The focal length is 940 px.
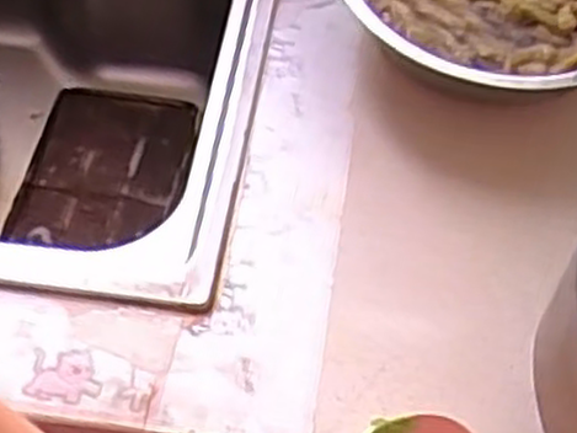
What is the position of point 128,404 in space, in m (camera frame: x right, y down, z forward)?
(-0.096, 0.113, 0.571)

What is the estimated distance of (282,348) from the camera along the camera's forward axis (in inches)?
23.35

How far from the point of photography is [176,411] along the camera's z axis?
1.864 ft

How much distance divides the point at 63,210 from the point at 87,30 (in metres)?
0.176

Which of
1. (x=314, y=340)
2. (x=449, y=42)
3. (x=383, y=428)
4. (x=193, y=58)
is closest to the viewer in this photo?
(x=383, y=428)

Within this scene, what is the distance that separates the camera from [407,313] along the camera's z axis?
61.0 cm

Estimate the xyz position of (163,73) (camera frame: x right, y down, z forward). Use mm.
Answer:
(-120, -137, 903)

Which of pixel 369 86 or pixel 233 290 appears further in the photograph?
pixel 369 86

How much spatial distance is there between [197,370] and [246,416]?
0.044m

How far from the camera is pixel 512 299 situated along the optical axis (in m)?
0.611

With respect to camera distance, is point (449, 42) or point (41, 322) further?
point (449, 42)

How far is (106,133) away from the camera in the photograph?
896 mm

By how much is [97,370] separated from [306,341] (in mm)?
130

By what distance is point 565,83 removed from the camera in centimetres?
63.1

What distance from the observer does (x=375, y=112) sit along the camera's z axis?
0.701 metres

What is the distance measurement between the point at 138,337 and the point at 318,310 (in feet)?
0.378

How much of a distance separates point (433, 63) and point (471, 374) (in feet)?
0.696

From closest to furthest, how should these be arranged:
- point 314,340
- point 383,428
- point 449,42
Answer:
point 383,428, point 314,340, point 449,42

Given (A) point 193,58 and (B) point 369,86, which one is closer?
(B) point 369,86

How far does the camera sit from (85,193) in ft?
2.862

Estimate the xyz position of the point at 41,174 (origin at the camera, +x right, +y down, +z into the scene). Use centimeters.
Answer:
(-22.7, -3.9, 87.6)

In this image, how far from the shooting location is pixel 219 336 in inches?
23.52

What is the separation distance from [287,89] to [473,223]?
6.84 inches
